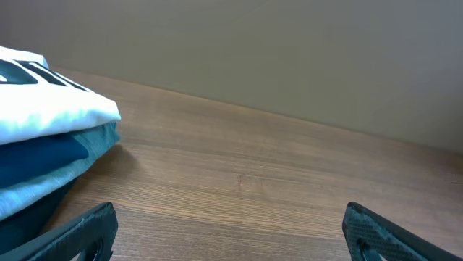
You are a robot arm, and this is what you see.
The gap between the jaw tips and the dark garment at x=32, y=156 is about 22.3 cm.
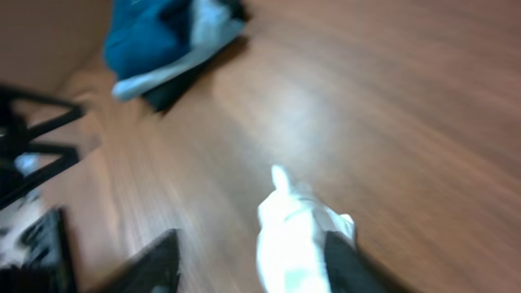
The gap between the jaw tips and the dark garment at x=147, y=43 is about 41.9 cm.
